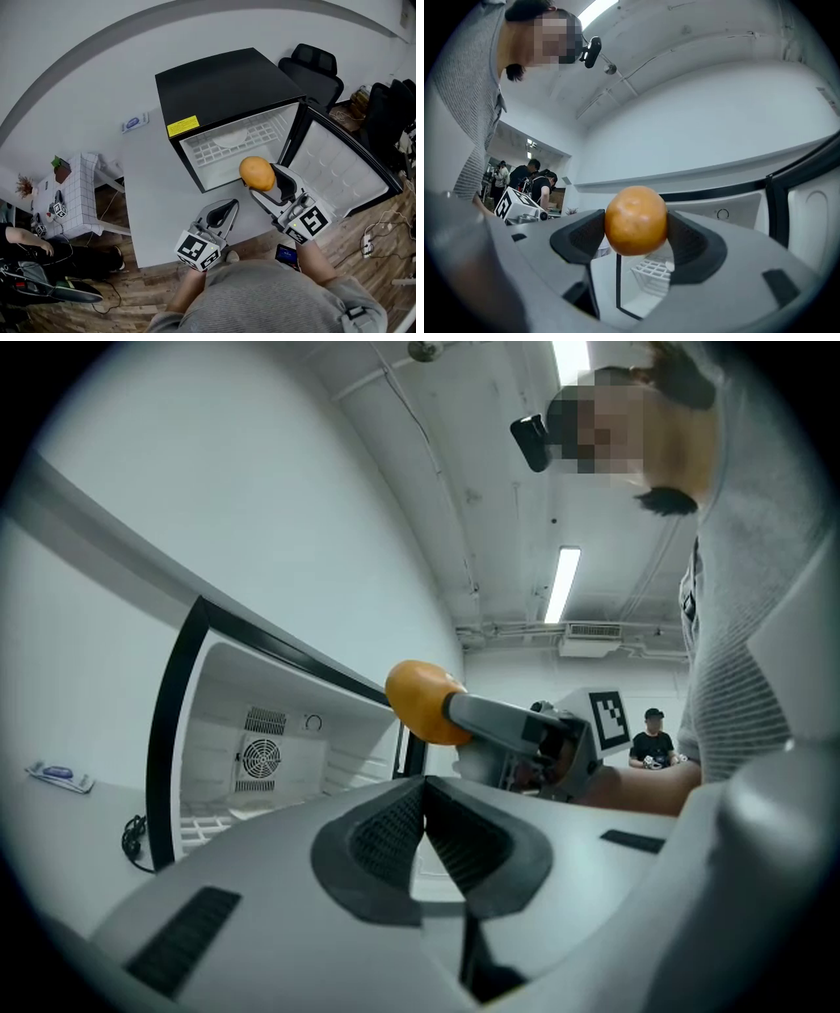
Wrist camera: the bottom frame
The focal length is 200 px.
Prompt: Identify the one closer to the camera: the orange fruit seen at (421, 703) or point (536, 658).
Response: the orange fruit seen at (421, 703)

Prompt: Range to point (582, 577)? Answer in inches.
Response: 83.9 inches

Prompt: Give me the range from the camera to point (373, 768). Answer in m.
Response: 0.419 meters

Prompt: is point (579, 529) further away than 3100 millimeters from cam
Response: no

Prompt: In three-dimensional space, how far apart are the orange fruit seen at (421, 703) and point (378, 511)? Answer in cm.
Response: 188.5 centimeters

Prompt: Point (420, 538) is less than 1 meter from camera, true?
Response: no

